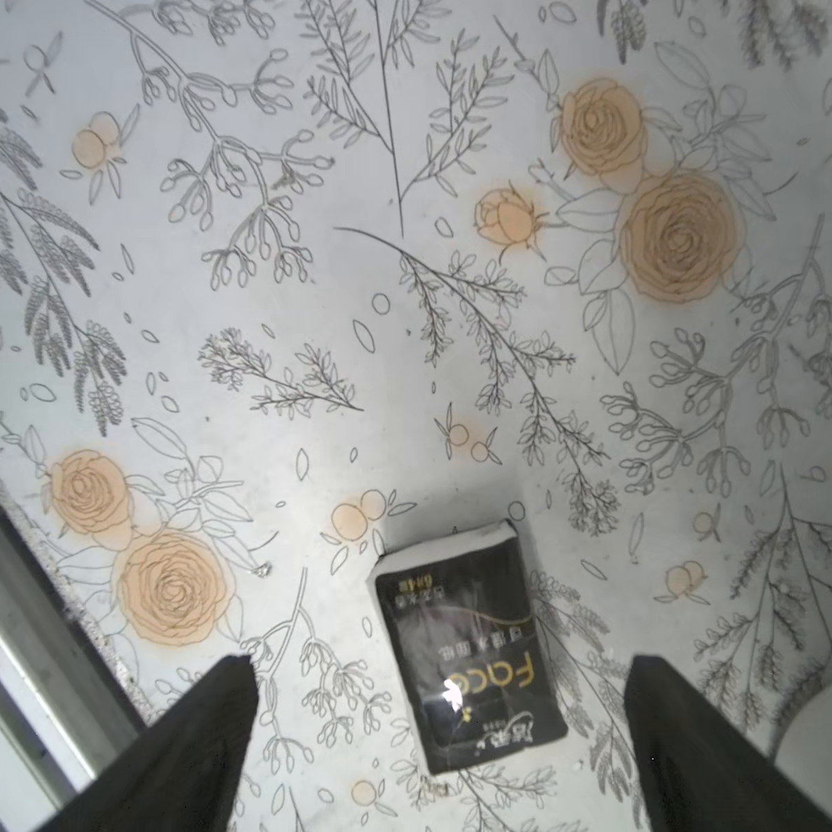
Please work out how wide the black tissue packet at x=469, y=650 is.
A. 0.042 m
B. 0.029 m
A
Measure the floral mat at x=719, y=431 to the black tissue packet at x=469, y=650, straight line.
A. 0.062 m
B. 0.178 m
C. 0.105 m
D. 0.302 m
C
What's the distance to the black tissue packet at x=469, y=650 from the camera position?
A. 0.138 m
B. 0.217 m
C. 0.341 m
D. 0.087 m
A
